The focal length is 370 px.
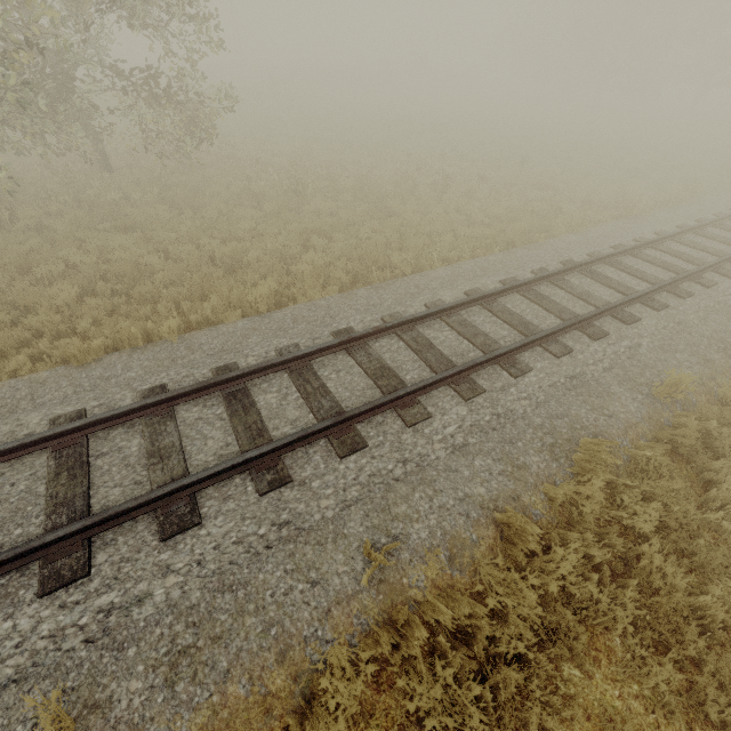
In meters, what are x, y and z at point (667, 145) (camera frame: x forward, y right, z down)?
(22.38, 18.49, -13.46)

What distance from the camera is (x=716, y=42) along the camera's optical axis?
2780cm

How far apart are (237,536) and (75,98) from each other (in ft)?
52.9

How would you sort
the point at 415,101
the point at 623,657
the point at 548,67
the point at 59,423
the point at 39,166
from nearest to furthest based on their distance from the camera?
the point at 623,657
the point at 59,423
the point at 39,166
the point at 415,101
the point at 548,67

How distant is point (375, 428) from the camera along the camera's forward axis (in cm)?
519

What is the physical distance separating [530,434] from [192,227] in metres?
9.89

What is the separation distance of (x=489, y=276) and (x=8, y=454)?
9113 mm

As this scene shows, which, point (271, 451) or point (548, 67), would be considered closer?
point (271, 451)

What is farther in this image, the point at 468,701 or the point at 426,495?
the point at 426,495

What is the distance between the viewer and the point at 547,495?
4.85m

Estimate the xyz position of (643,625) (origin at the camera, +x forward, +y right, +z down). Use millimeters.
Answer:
(3912, 2977, 2781)

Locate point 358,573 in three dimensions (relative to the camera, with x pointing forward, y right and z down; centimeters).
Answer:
(393, -8, 224)

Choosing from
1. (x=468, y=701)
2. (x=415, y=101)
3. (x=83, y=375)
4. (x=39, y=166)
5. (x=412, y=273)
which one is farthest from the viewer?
(x=415, y=101)

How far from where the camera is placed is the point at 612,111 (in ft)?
107

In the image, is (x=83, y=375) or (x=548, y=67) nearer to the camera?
(x=83, y=375)

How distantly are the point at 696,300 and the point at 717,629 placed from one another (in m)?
7.08

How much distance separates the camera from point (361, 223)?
11.8 meters

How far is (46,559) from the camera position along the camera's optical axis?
147 inches

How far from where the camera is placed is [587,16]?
100ft

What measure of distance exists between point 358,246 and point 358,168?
939 centimetres

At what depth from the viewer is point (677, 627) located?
3.83 m

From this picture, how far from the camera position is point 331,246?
10.7 metres
